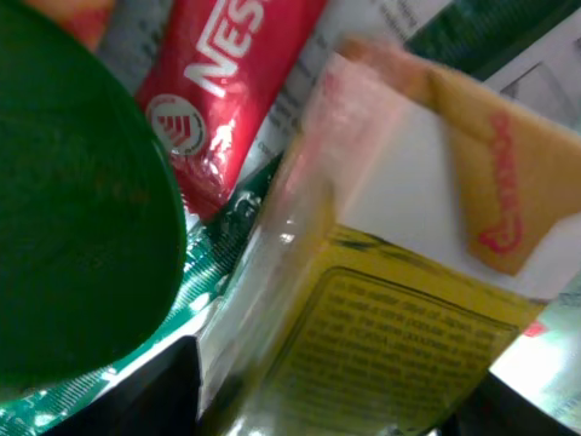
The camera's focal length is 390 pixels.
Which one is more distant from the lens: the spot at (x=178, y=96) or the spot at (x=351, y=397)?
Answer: spot at (x=178, y=96)
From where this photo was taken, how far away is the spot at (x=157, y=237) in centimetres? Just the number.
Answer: 8.3
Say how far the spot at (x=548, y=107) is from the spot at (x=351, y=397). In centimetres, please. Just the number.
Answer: 8.4
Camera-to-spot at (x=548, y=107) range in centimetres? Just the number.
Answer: 9.4
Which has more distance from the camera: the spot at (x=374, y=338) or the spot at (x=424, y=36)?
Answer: spot at (x=424, y=36)
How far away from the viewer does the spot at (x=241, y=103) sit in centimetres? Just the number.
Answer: 9.3
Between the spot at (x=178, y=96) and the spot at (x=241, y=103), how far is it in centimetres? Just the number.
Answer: 1.4
